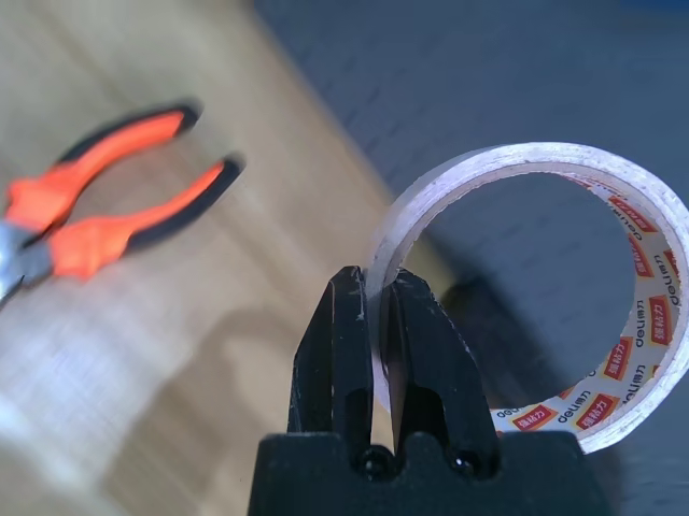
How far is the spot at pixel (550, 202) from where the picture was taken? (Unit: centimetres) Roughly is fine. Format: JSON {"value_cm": 24}
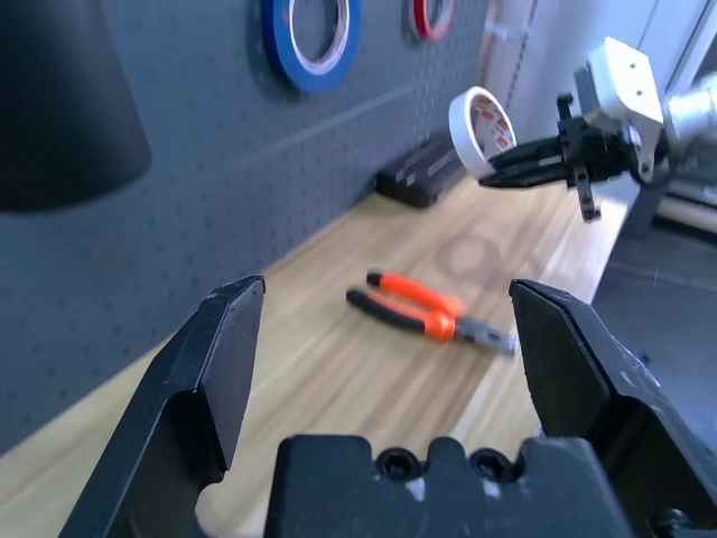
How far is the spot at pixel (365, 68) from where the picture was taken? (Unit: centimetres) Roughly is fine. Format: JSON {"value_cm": 46}
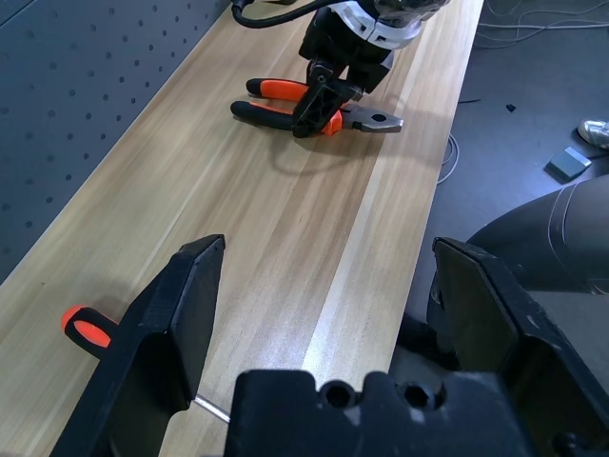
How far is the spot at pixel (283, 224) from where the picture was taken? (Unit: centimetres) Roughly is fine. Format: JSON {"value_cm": 30}
